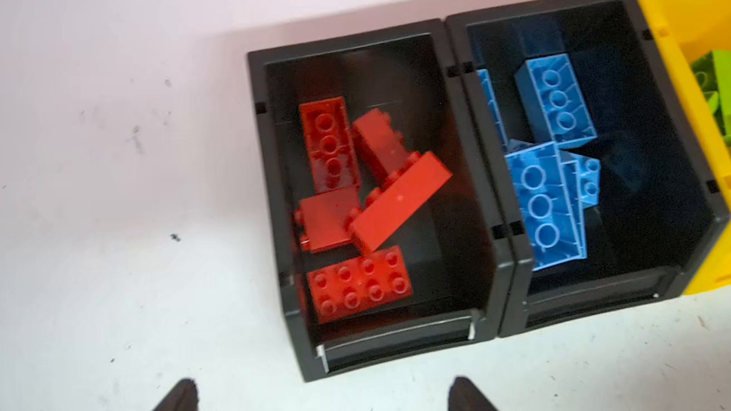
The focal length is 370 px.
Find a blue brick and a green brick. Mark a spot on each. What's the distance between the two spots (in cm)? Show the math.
Blue brick: at (556, 109), depth ≈ 27.2 cm
Green brick: at (719, 69), depth ≈ 26.7 cm
Offset in the image plane ≈ 11.7 cm
Depth offset = 27.2 - 26.7 = 0.5 cm
Total distance = √(offset in the image plane² + depth offset²) = √(11.7² + 0.5²) = 11.7 cm
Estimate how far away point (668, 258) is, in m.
0.227
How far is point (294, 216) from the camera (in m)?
0.229
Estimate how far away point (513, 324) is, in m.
0.220
